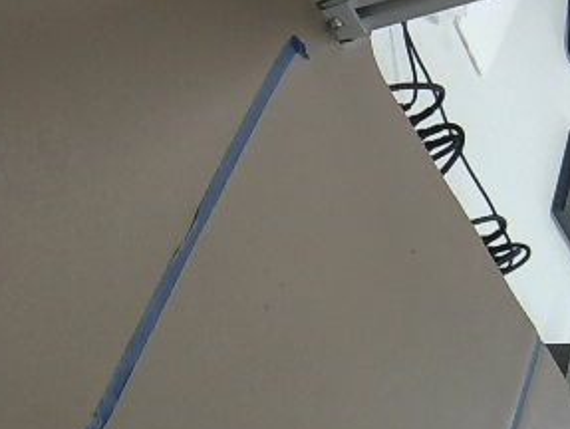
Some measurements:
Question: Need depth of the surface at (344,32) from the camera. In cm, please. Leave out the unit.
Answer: 62

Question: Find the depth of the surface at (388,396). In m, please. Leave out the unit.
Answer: 0.64

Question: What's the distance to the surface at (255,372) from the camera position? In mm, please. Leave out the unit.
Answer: 528

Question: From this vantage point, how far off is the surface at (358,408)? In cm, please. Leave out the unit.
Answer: 61

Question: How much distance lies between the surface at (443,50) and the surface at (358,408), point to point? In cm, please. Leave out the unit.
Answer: 46

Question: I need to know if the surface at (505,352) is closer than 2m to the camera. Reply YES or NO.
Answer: YES

